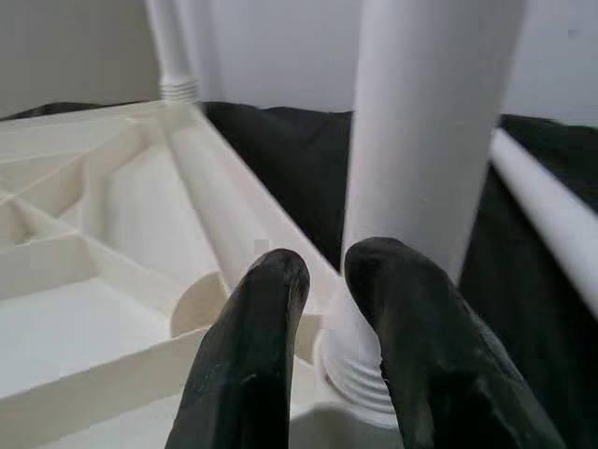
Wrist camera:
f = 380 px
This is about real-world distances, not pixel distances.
The estimated distance from pixel (239, 304) to pixel (262, 307) is 5 millimeters.
In this image, the depth of pixel (239, 304) is roughly 71 millimeters.
The range from the camera to pixel (115, 359) is 123 millimeters.
Pixel (369, 253) and pixel (424, 193) are 19 millimeters apart.
Measured point to point, pixel (380, 293) and pixel (115, 359) are 94 millimeters apart.
From the viewpoint of this photo, pixel (369, 253) is 87 millimeters away.
Measured from the camera, pixel (380, 293) is 79 millimeters away.
